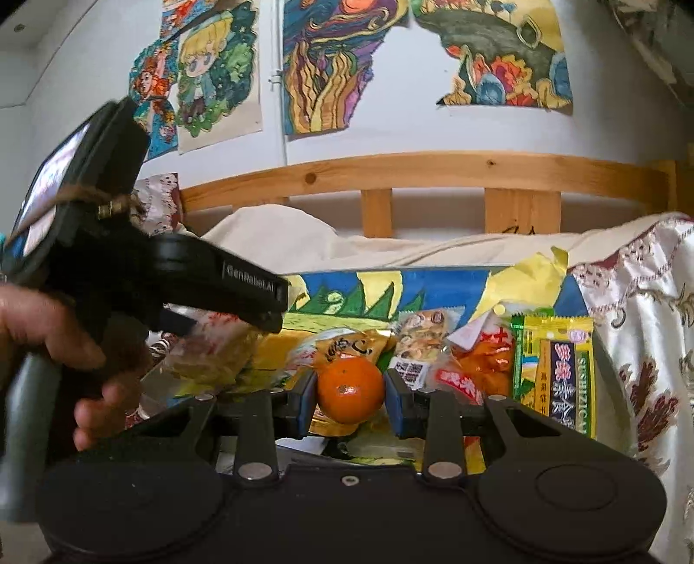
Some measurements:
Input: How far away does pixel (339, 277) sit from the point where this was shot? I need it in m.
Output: Around 0.396 m.
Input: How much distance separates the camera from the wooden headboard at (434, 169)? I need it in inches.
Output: Around 17.2 in.
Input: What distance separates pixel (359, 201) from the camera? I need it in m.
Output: Around 0.499 m.
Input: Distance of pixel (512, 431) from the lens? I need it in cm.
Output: Around 6.8 cm.
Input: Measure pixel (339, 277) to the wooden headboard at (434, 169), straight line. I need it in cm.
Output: Around 21.4 cm.
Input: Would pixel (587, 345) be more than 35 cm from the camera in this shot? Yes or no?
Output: No.
